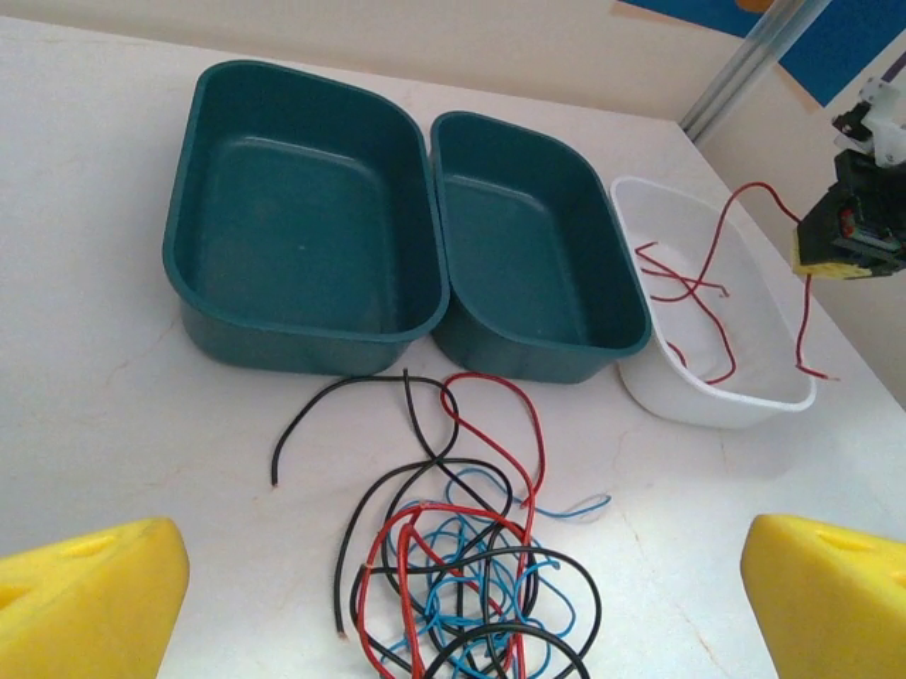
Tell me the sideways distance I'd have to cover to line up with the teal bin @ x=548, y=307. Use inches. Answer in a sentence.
The off-center distance of the teal bin @ x=548, y=307 from the gripper centerline is 3.0 inches to the right.
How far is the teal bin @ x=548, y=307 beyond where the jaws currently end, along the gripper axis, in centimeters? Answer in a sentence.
The approach depth from the fingertips to the teal bin @ x=548, y=307 is about 36.8 centimeters.
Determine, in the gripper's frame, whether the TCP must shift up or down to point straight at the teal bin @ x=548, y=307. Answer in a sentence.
For pointing at the teal bin @ x=548, y=307, the required vertical shift in the gripper's own frame is down.
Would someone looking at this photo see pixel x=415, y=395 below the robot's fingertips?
No.
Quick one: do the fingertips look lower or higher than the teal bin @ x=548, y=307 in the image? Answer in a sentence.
In the image, the fingertips appear lower than the teal bin @ x=548, y=307.
